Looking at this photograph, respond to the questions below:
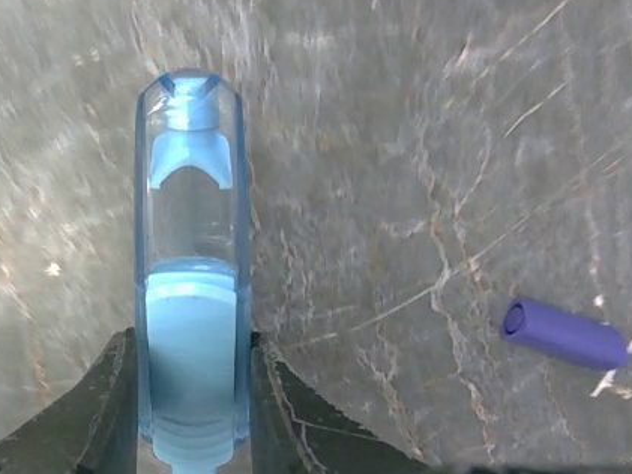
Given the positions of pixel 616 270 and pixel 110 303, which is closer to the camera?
pixel 110 303

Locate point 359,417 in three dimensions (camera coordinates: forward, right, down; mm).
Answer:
(189, 12, 52)

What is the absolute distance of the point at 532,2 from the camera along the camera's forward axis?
0.178m

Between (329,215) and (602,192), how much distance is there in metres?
0.074

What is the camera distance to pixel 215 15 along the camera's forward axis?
0.540ft

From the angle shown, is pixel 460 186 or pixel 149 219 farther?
pixel 460 186

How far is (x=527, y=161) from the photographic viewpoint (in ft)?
0.606

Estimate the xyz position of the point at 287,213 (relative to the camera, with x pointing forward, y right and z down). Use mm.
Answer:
(176, -8, -6)

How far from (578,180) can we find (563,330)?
0.132 feet

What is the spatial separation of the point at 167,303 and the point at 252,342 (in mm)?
21

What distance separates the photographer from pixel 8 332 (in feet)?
0.549

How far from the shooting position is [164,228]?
12.7 cm

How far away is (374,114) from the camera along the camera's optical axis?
17.6cm

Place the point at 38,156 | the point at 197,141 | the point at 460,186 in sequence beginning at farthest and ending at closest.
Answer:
the point at 460,186 > the point at 38,156 > the point at 197,141

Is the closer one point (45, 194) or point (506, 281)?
point (45, 194)

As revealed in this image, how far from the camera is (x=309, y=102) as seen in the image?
172 millimetres

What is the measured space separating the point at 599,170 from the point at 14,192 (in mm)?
156

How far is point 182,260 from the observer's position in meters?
0.129

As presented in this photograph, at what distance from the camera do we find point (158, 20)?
0.162m

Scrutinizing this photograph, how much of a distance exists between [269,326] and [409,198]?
0.167 feet

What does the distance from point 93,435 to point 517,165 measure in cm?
13.8

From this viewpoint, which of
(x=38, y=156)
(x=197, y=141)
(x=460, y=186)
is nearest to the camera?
(x=197, y=141)

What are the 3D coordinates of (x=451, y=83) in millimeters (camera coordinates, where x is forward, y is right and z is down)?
(178, 34, -39)
